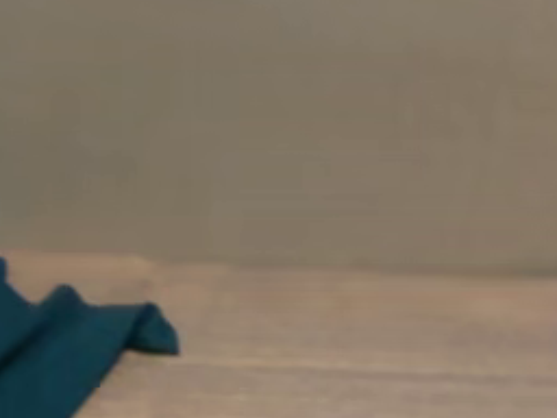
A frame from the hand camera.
the spot at pixel (199, 392)-to-spot at pixel (401, 127) depth gap (cm) = 13.4
depth at the spot at pixel (194, 18) (cm) = 55.4
estimated depth of the spot at pixel (168, 31) (cm) = 55.7
range to the spot at pixel (25, 373) (cm) = 45.3
distance camera to the spot at pixel (303, 205) (cm) = 63.5
the spot at pixel (414, 85) depth (from camera) (cm) = 59.2
